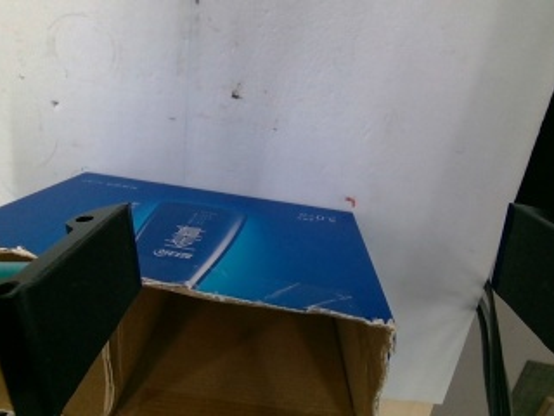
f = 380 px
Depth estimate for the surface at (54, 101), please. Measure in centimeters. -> 32.0
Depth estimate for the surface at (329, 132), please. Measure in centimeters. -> 31.7
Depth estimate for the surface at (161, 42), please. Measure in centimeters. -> 30.1
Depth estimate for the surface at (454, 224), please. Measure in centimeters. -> 33.9
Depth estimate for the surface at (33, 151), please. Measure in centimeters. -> 33.4
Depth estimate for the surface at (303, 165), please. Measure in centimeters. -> 32.7
